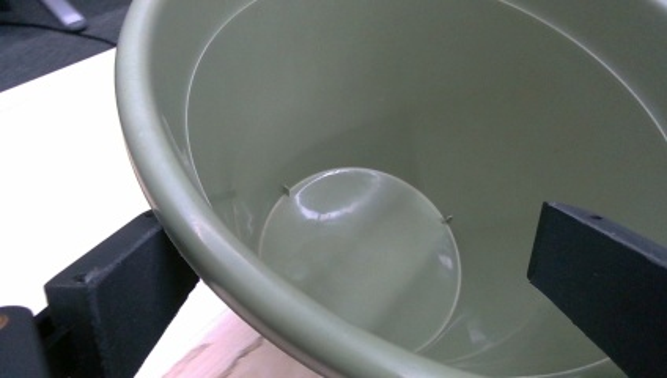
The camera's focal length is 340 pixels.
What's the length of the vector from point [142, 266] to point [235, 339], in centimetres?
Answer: 19.6
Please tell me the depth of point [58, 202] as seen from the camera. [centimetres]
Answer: 27.3
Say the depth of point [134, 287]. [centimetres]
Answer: 6.2
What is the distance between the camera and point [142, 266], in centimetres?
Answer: 6.4
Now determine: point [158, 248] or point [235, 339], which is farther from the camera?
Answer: point [235, 339]
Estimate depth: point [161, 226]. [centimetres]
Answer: 7.0
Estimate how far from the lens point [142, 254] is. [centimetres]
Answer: 6.4
